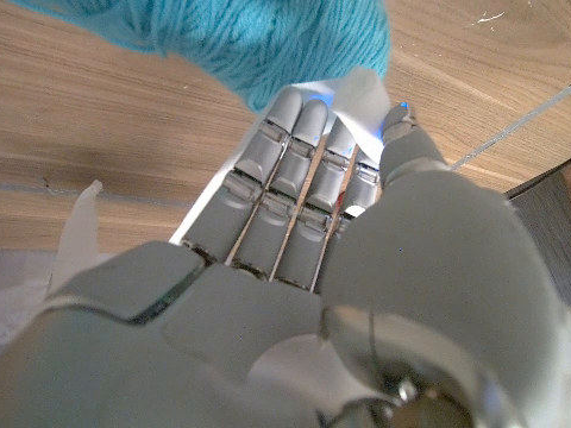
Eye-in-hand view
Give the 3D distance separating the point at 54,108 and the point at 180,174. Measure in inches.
5.8
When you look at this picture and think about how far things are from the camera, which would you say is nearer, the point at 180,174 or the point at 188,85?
point at 188,85
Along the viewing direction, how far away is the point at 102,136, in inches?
13.2
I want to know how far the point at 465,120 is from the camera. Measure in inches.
13.9
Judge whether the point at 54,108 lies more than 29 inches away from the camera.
No
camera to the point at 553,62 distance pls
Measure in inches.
11.1
